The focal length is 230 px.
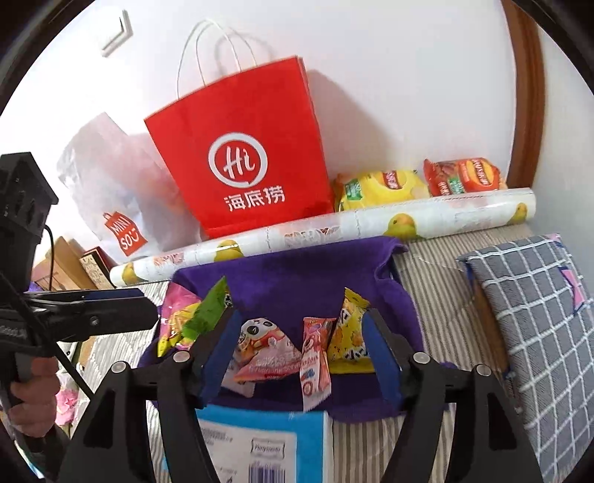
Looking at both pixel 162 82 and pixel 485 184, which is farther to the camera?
pixel 485 184

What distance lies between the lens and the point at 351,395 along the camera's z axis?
0.19 m

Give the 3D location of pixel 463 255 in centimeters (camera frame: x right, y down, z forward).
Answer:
(21.6, 0.3, 25.1)

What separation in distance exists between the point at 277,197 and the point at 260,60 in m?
0.24

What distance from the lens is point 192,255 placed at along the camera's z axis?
337 mm

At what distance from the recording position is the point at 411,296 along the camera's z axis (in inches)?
10.41

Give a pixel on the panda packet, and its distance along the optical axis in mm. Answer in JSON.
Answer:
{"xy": [260, 346], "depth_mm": 216}

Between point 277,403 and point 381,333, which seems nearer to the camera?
point 381,333

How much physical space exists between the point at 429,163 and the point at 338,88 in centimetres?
22.2

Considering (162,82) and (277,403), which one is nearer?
(277,403)

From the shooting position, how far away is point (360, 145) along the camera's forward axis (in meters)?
0.38

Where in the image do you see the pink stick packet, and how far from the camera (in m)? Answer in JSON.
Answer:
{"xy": [316, 357], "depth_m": 0.192}

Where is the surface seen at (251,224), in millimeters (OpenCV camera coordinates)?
(-82, -47, 368)

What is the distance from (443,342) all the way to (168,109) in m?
0.45

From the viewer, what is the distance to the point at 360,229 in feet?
0.98

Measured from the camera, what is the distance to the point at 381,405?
158 millimetres

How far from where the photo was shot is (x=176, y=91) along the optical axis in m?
0.29

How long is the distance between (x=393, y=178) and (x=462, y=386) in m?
0.36

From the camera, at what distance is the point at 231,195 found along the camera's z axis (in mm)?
331
